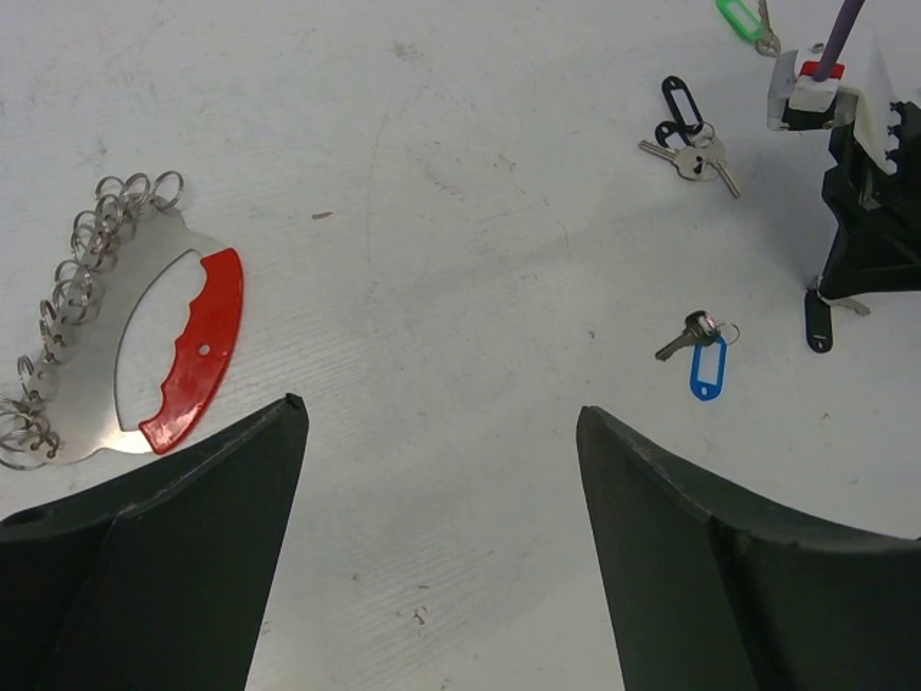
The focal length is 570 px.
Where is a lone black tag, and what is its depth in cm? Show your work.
Location: (819, 324)
Endpoints: (816, 288), (820, 352)
Size in the image = √((820 − 816)² + (352 − 288)²) = 64 px
Actual size ≈ 4.8 cm
Depth = focal length × actual size ÷ size in the image = 570 × 4.8 ÷ 64 = 42.8 cm
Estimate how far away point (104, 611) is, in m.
0.068
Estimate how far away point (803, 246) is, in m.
0.424
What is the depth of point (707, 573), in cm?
7.1
